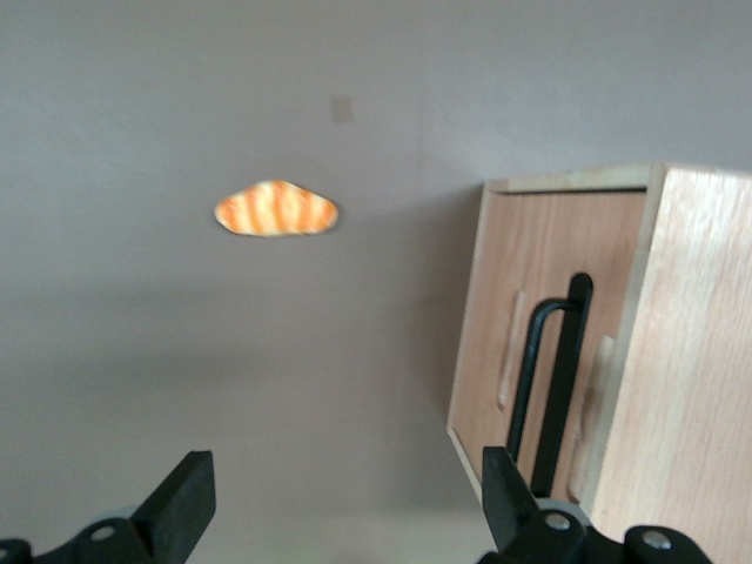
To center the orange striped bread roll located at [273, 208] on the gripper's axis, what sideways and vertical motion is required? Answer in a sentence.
You'd move 0.106 m left and 0.083 m up.
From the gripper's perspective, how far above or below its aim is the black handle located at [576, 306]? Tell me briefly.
A correction of 0.013 m up.
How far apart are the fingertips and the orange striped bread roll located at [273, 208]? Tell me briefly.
About 0.393 m.
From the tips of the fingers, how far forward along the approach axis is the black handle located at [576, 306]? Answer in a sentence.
That'd be 0.166 m.
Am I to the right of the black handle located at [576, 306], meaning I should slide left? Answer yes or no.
No
